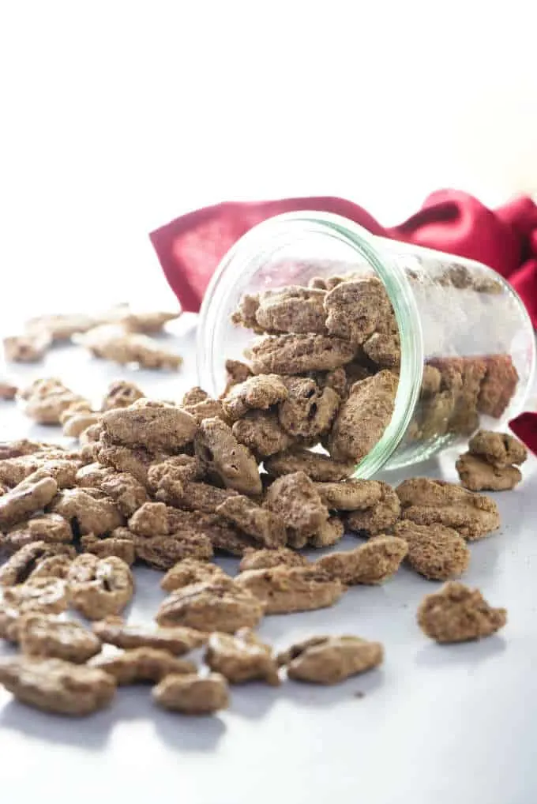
> Report the depth value at the jar mouth at (383, 268). Answer in mm.
546
> Work out whether the candied pecan at (148, 636) or the surface at (285, 487) is the more distant one.
surface at (285, 487)
> Pick the nearer of the surface at (223, 326) and the surface at (22, 572).
surface at (22, 572)
> What is the depth value of the surface at (456, 358) (mm)?
585
> In the actual world, the jar mouth at (383, 268) is how far from the candied pecan at (148, 636) (mm)?
165
> Tell me the distance between the surface at (223, 326) and the surface at (285, 487). Answer in mm.
117
